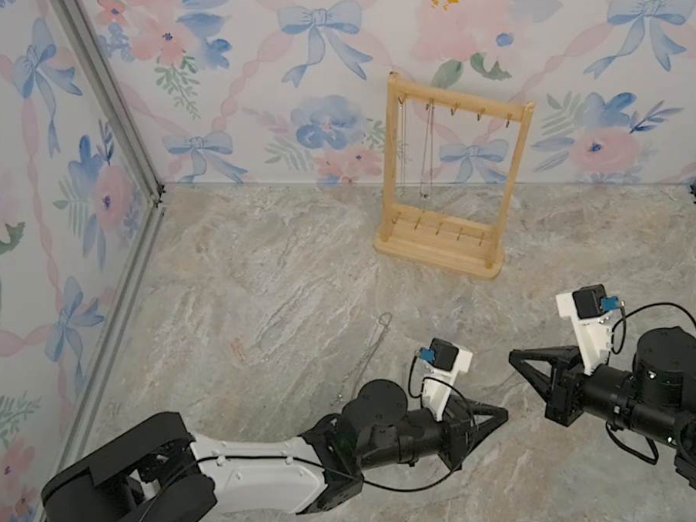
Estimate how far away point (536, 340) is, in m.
1.007
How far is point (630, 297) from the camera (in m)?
1.067
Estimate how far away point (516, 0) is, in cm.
95.2
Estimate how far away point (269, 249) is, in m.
1.132
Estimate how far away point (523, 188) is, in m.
1.239
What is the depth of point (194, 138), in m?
1.176
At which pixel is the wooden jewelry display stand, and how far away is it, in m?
(417, 236), 1.107 m
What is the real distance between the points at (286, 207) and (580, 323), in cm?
73.7
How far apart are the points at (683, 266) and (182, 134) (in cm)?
102.2
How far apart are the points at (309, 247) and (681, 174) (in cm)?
82.3
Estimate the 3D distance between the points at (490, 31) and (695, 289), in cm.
60.6
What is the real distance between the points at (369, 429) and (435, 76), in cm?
68.9
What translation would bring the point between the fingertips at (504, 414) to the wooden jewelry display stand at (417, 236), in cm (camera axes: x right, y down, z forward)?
-10.0, -23.9, 35.4
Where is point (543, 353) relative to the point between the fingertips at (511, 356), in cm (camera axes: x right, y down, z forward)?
2.7, -1.1, -4.4
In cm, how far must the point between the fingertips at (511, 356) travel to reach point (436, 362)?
9.4
